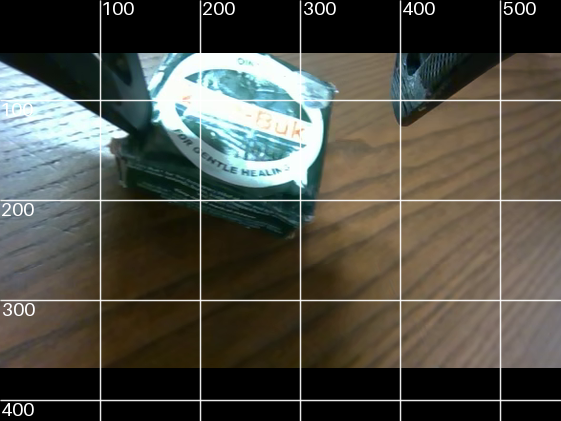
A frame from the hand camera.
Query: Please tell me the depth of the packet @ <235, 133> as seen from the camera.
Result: Looks like 10.1 cm.
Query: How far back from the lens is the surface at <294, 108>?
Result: I'd estimate 11.3 cm.
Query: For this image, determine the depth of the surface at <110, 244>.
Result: The depth is 9.7 cm.
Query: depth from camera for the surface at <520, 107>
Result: Roughly 23.3 cm from the viewpoint.
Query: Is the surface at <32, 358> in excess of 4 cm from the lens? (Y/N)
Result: Y.
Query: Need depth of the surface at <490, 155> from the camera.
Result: Close to 19.6 cm.
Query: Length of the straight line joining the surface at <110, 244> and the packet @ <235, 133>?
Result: About 5.3 cm apart.
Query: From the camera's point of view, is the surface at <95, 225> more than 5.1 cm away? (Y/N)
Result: Y.
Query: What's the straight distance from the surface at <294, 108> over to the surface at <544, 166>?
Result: About 20.8 cm.
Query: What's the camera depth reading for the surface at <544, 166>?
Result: The camera is 21.8 cm from the surface at <544, 166>.
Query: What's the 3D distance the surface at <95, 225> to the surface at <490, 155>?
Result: About 21.9 cm apart.
